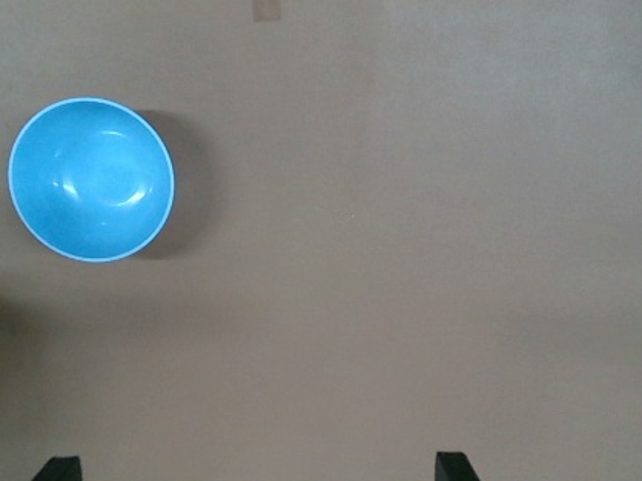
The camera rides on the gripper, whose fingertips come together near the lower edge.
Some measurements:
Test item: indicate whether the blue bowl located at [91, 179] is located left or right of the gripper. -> Left, that's it.
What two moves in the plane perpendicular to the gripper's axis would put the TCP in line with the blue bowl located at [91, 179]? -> You'd move 17.5 centimetres left and 8.4 centimetres up.
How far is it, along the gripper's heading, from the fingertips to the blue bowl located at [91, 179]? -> 37.1 centimetres or so.
